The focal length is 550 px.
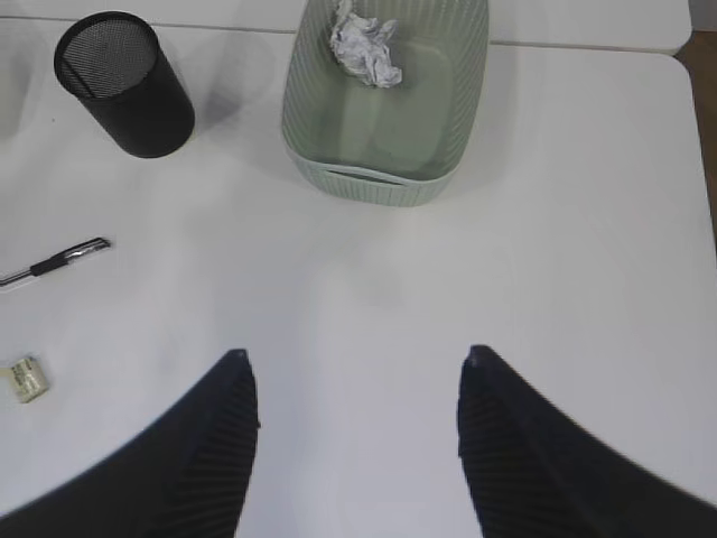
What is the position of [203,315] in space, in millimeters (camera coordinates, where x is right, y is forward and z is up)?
(-136, 477, -59)

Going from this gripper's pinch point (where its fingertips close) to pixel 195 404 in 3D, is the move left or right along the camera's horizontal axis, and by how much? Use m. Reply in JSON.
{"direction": "left", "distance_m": 0.026}

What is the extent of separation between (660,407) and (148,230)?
1.519ft

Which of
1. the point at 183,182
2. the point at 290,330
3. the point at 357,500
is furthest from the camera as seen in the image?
the point at 183,182

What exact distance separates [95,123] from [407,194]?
0.316 metres

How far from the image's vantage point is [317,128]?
0.520 metres

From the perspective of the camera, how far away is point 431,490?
43.5cm

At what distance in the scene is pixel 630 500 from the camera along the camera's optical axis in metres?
0.065

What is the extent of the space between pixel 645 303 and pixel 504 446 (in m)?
0.447

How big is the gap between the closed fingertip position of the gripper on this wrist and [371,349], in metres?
0.352

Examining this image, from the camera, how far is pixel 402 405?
45.4cm

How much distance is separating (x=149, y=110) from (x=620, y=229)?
421mm

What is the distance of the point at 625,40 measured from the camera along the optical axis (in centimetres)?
55.6

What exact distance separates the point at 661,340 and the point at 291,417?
31.6 centimetres

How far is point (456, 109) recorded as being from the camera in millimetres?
520

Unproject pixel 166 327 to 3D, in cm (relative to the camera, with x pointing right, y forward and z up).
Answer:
(-16.7, 47.4, -6.9)

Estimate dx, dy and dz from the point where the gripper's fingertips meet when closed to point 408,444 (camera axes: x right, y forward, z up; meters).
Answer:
(0.039, 0.324, -0.134)

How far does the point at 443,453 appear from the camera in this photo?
17.45 inches

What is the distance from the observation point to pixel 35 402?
45.6 centimetres

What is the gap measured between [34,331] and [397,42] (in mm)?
427

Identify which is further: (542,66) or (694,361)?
(542,66)

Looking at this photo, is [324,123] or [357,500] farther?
[324,123]

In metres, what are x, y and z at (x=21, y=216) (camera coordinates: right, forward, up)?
(-0.309, 0.505, 0.028)

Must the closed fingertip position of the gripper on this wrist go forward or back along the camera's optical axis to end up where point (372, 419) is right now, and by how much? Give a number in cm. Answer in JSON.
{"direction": "forward", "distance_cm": 33.0}

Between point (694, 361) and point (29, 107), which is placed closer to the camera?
point (694, 361)

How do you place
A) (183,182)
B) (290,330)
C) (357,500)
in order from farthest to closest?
(183,182), (290,330), (357,500)

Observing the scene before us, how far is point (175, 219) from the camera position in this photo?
1.652ft
